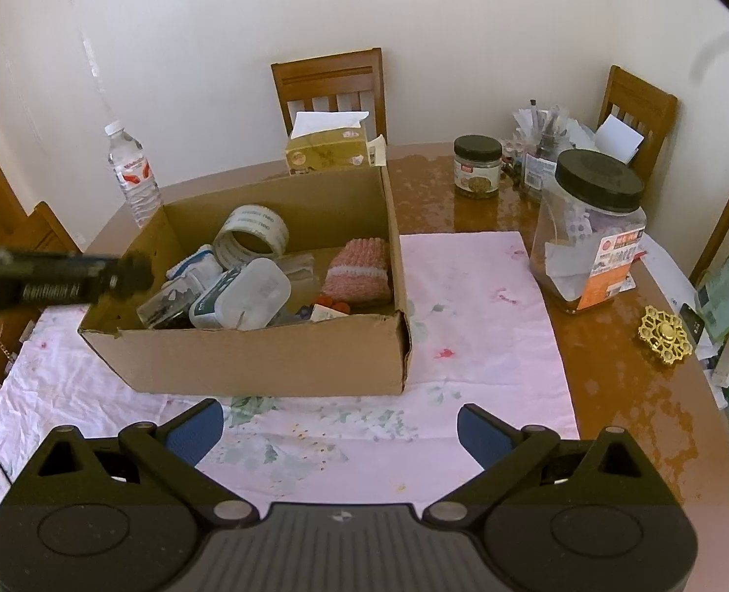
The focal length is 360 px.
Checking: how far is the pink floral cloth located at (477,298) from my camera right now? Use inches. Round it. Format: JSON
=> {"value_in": 15}
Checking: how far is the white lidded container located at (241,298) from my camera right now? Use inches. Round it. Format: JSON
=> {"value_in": 10}
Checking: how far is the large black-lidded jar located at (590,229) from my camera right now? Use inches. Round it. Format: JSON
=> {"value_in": 11}
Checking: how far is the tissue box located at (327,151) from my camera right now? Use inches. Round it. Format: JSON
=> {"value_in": 21}
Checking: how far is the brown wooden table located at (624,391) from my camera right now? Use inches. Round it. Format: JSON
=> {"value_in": 11}
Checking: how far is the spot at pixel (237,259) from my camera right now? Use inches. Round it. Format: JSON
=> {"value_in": 17}
